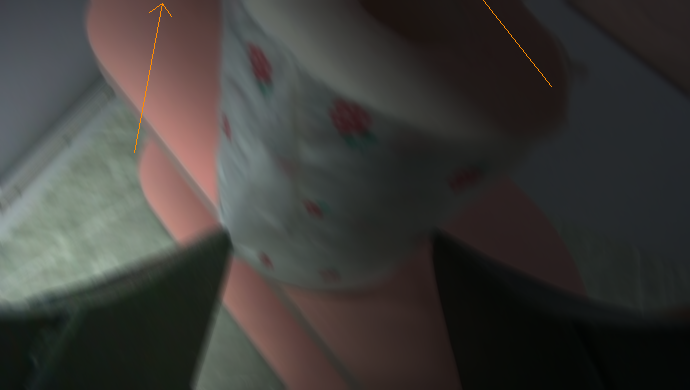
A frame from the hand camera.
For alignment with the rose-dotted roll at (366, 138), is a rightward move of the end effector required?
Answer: Yes.
